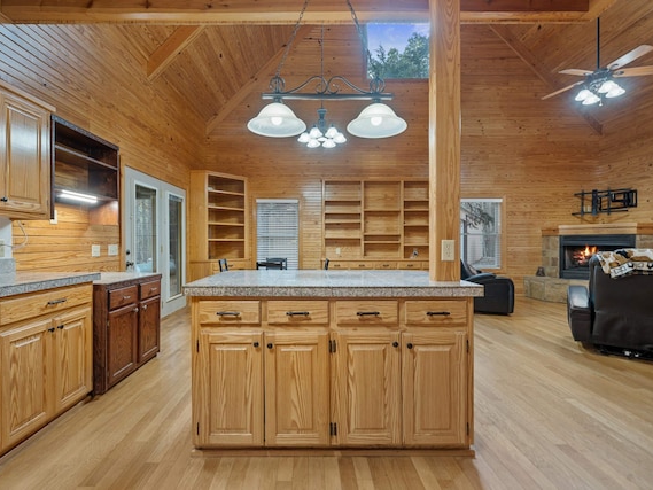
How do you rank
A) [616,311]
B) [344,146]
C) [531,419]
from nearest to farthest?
[531,419] < [616,311] < [344,146]

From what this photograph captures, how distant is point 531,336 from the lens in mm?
4273

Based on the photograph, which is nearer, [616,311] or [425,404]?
[425,404]

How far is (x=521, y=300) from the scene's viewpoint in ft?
22.2

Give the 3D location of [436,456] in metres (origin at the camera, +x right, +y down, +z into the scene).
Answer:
(0.62, 1.20, 1.91)

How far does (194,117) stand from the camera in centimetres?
608

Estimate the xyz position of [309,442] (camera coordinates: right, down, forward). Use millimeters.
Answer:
(-101, 1117, 1875)

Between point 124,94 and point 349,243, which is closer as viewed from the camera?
point 124,94

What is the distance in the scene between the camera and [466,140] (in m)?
7.02

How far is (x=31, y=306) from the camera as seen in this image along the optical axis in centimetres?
189

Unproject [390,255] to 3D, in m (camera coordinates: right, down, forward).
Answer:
(1.30, 0.21, 6.82)

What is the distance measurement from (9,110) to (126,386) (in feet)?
7.19

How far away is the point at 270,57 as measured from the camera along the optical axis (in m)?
6.56

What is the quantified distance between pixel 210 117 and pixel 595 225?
303 inches

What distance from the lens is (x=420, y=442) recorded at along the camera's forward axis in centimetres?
189

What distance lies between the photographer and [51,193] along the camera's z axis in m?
2.42

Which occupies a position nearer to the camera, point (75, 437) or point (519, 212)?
point (75, 437)

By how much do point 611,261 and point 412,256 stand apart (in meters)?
3.54

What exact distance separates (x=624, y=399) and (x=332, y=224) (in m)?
5.01

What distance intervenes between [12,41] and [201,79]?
3.19 metres

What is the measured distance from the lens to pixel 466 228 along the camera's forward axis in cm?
736

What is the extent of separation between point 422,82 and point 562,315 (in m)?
5.04

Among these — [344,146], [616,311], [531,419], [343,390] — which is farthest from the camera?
[344,146]
